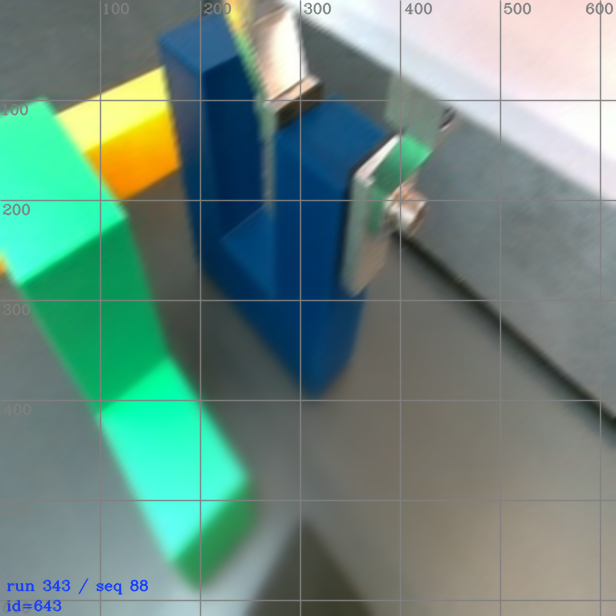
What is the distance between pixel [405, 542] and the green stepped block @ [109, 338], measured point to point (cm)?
13.6 centimeters.
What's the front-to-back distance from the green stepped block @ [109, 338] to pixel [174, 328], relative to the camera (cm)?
8.7 centimeters.
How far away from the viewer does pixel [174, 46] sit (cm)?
16.6 centimeters.
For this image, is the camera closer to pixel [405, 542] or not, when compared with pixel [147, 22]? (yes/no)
Yes.
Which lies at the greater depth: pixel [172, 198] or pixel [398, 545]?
Pixel [172, 198].
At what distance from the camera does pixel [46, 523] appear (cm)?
16.1 centimeters.
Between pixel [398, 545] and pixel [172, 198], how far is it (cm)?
21.2 centimeters.
